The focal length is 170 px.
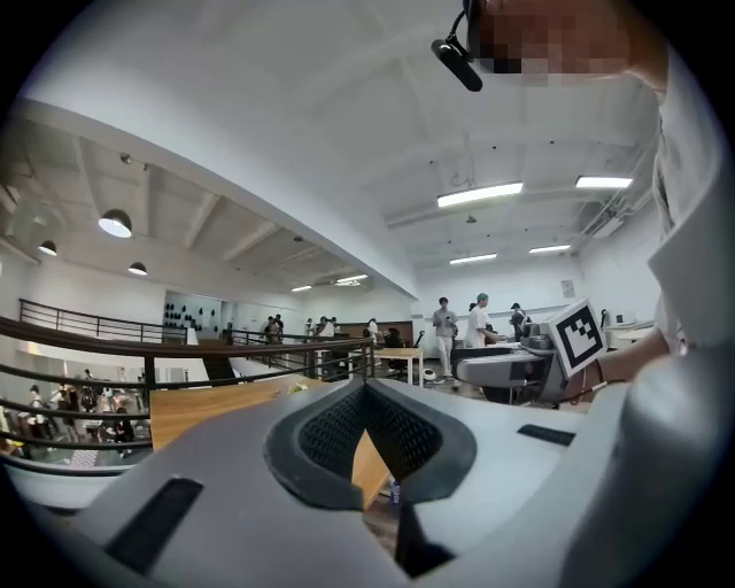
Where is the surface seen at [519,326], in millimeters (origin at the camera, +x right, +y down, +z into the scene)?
(3595, 728, 3186)

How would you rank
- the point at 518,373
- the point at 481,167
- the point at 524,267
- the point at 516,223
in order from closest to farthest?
the point at 518,373
the point at 481,167
the point at 516,223
the point at 524,267

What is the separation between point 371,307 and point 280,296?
3.480 m

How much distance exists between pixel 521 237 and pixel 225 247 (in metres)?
8.757

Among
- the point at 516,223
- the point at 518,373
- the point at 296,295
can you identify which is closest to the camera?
the point at 518,373

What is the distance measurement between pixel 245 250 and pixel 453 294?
21.596 feet

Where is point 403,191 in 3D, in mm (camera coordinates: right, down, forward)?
(721, -1908, 2847)

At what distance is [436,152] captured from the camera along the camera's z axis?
1.992 m

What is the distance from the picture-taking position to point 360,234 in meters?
2.571

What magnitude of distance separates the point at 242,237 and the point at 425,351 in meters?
6.578

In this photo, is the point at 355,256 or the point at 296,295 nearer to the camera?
the point at 355,256

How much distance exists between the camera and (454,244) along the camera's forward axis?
4.396m

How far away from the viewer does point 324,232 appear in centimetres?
182.1

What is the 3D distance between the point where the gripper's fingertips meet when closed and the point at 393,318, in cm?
593.4

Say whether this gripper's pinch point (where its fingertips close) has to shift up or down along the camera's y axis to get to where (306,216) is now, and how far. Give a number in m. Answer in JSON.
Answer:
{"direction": "up", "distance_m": 0.843}

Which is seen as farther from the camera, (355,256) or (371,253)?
(371,253)

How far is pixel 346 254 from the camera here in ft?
7.437

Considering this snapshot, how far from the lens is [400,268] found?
13.570 feet

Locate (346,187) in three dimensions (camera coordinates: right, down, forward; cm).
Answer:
(-26.8, -161.5, 234.4)

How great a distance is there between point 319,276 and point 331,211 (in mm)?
4554

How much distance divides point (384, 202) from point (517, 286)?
480.3 centimetres

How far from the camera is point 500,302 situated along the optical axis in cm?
455.3

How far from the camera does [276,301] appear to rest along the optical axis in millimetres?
6131

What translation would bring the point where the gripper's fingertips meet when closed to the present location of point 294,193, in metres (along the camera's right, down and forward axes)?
(-0.685, -1.048, 1.370)

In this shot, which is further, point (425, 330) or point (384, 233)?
point (425, 330)

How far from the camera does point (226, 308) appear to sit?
16.698ft

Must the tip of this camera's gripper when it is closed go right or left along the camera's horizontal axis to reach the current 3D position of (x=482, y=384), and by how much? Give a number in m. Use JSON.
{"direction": "right", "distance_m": 0.116}
